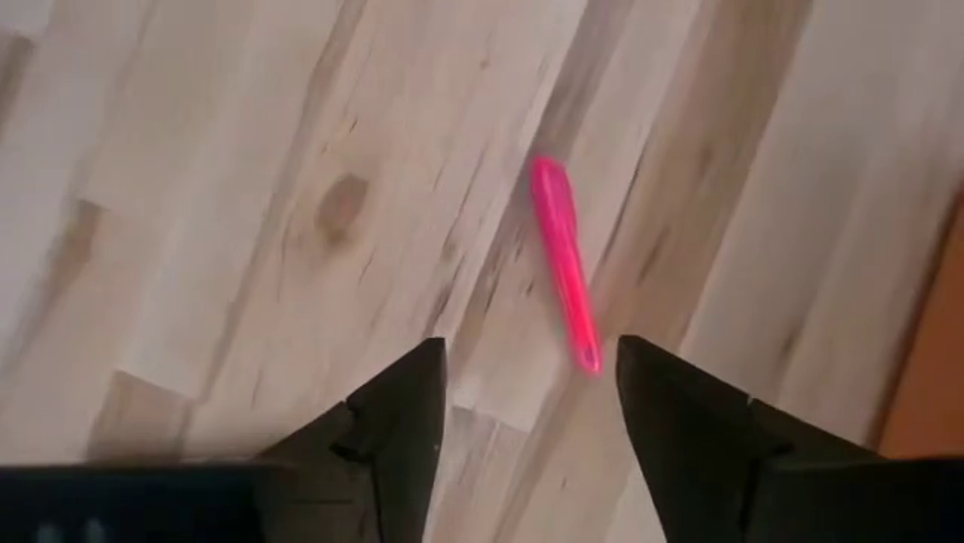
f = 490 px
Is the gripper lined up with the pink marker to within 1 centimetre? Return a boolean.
False
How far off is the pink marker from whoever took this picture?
19.7 centimetres or so.
